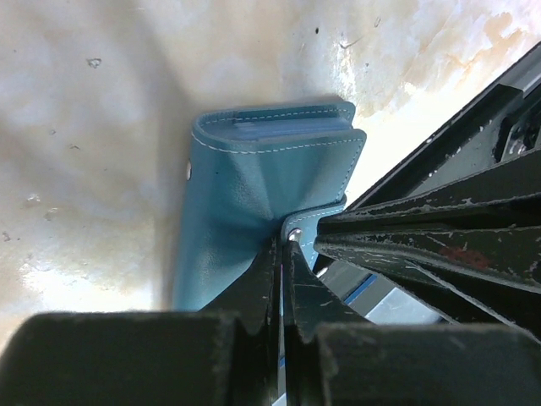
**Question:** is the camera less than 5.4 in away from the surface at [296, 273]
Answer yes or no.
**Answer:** Yes

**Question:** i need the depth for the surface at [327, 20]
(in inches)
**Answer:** 4.8 in

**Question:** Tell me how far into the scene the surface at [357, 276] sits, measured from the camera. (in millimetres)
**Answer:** 267 mm

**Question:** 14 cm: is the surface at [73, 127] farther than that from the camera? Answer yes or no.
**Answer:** No

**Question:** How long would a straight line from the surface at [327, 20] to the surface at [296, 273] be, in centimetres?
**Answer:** 8.5 cm

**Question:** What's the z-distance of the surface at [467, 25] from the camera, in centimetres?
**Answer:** 17.6 cm

